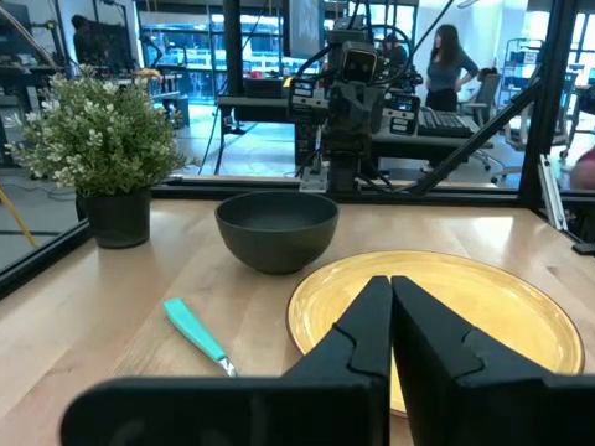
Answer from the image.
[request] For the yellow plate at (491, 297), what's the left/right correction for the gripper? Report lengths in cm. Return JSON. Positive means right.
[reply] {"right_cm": 13.8}
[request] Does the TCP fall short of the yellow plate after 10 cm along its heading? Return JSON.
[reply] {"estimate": true}
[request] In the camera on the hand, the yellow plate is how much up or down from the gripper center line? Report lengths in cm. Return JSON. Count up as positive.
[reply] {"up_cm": -16.7}
